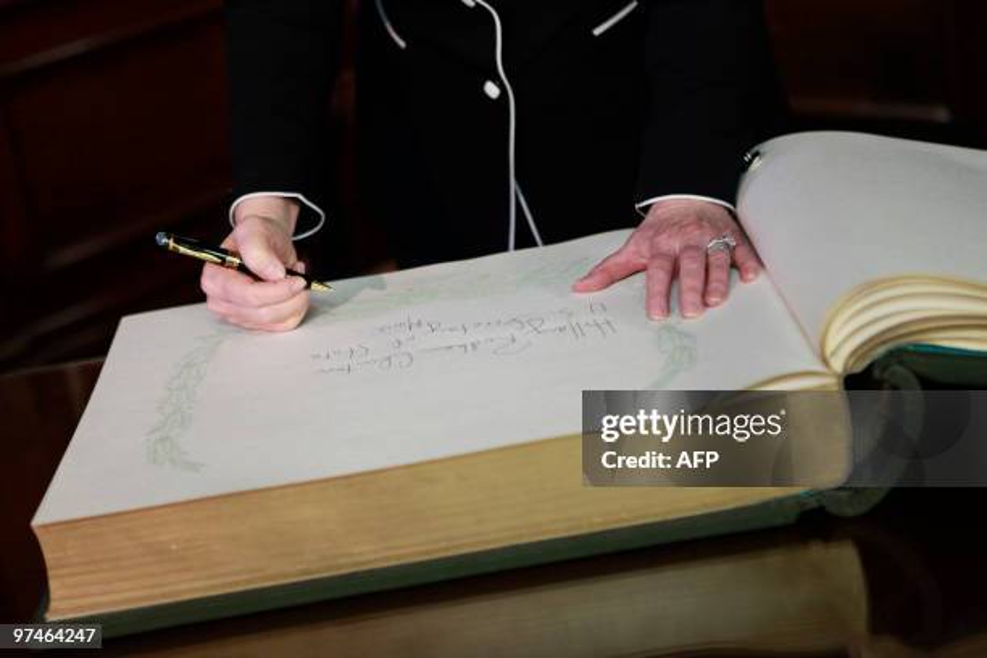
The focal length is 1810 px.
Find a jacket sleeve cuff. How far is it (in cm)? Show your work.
Pixel: (681, 195)
Opposite edges: (634, 205), (731, 204)
Span in the image = sqrt((731 - 634)^2 + (205 - 204)^2) = 97 px
Physical span: about 7.4 cm
Depth = focal length * physical span / span in the image = 1810 * 7.4 / 97 = 138.1 cm
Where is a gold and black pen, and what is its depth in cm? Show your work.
Pixel: (223, 257)
Opposite edges: (155, 237), (331, 289)
Span in the image = sqrt((331 - 155)^2 + (289 - 237)^2) = 184 px
Physical span: about 13.0 cm
Depth = focal length * physical span / span in the image = 1810 * 13.0 / 184 = 127.9 cm
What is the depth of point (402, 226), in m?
1.676
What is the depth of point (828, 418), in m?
1.069
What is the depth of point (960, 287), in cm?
107.4
